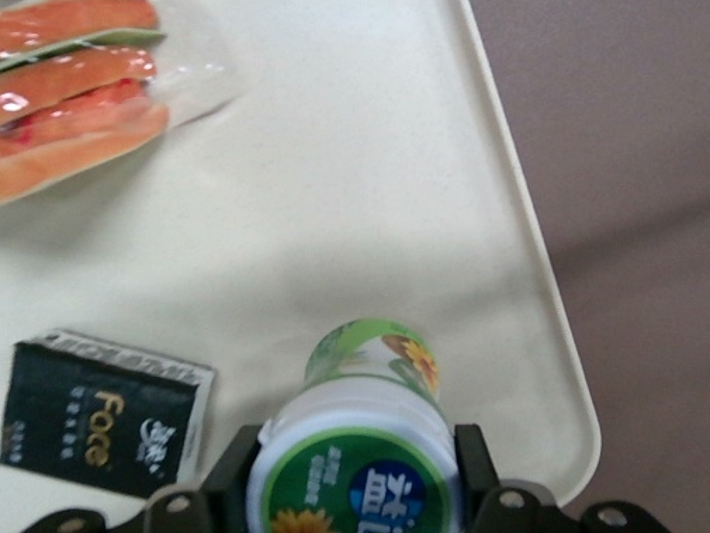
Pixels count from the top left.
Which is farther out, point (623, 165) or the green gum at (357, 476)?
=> Point (623, 165)
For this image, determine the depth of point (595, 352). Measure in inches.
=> 9.0 inches
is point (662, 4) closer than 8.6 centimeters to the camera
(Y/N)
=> N
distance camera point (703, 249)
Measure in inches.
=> 8.5 inches
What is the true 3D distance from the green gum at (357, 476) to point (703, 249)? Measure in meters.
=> 0.179 meters
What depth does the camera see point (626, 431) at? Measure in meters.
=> 0.233 meters
